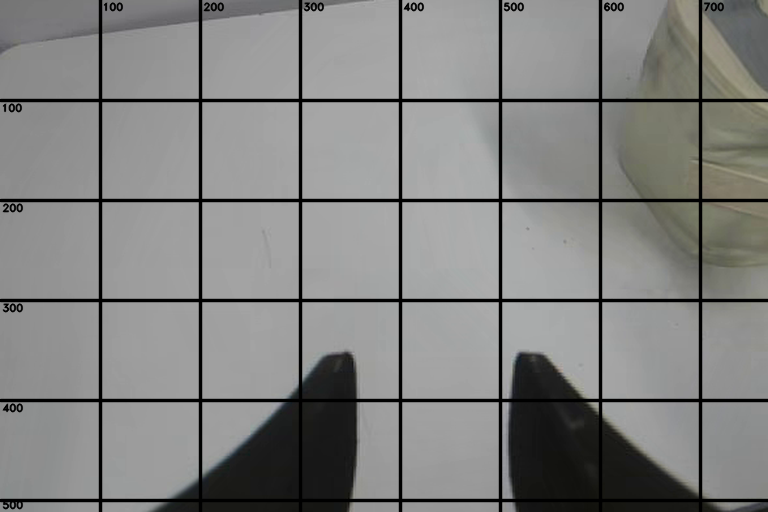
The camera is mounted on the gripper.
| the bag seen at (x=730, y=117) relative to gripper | 16.6cm right; 0.5cm up; 25.2cm forward. |
